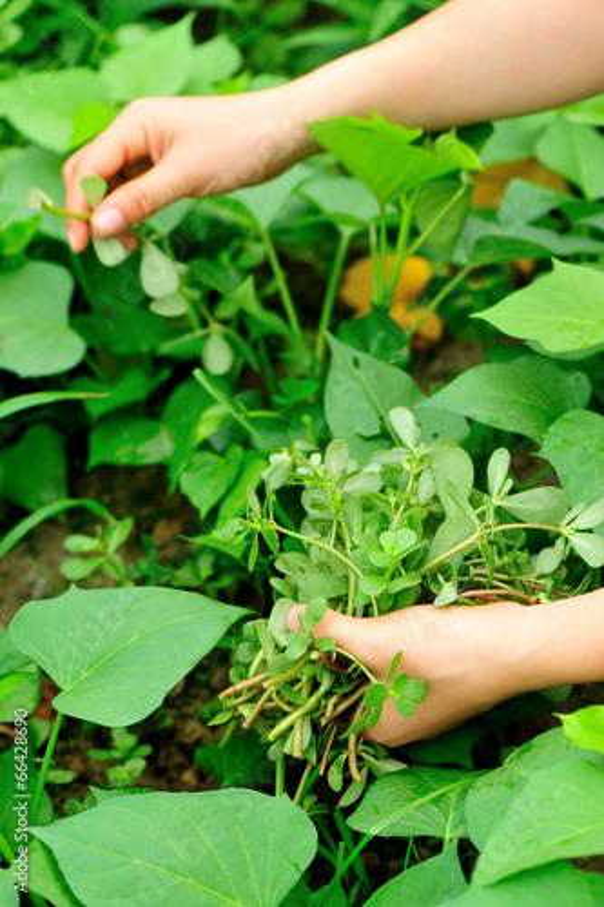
Compute the depth of the plant stem located at (332, 292) in camera coordinates. Answer in centimeters. Format: JSON Answer: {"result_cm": 88.3}
how long the large green leaf located at (118, 646) is? Answer in centimeters. Format: JSON Answer: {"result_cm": 11.6}
Figure out whether the large green leaf located at (118, 646) or the small plant sprig located at (153, 274) is nearer the camera. Format: JSON Answer: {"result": "large green leaf"}
